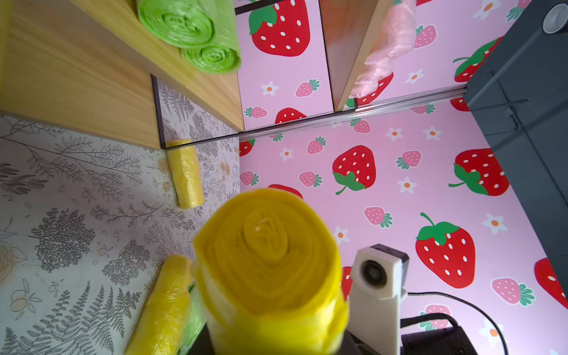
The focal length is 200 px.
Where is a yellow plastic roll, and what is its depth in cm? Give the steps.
Position in the image: (182, 158)
Edge pixels: (180, 148), (193, 207)
Size in the image = √((193 − 180)² + (207 − 148)²) = 60 px
Physical size ≈ 11.4 cm
Distance = focal length × physical size ÷ size in the image = 200 × 11.4 ÷ 60 = 38.0 cm
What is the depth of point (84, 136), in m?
0.256
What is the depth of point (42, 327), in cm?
19.2
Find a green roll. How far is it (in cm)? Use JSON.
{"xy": [196, 25], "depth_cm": 14.7}
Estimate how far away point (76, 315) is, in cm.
21.9
